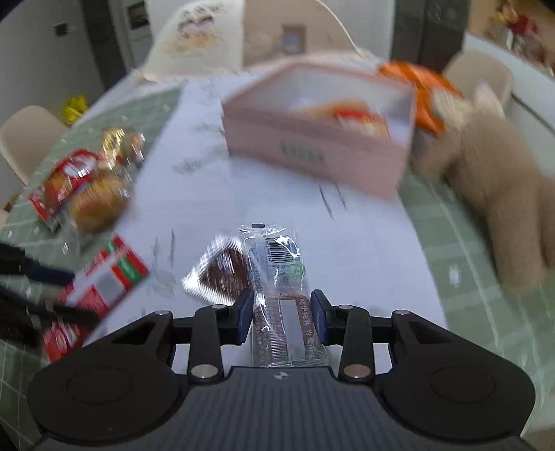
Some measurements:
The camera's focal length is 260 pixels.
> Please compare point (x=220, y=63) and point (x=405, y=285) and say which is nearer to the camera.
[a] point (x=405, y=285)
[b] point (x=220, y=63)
a
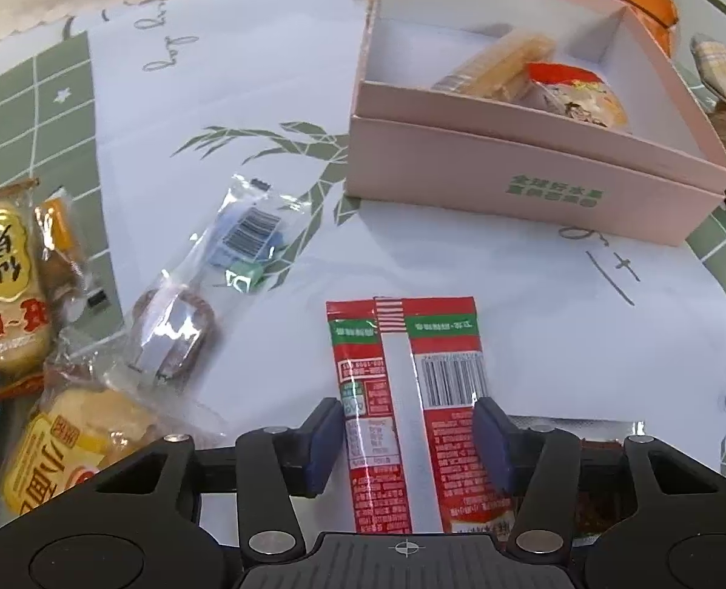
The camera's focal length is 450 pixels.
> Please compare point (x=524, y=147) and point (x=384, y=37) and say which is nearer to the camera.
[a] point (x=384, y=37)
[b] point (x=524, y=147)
b
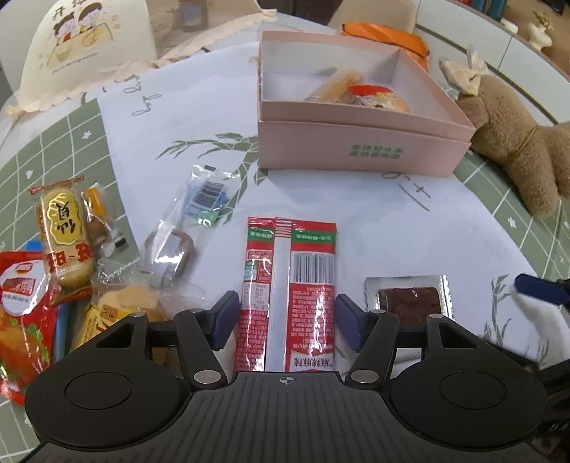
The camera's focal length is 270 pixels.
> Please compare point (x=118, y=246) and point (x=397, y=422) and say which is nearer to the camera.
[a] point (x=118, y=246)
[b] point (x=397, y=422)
b
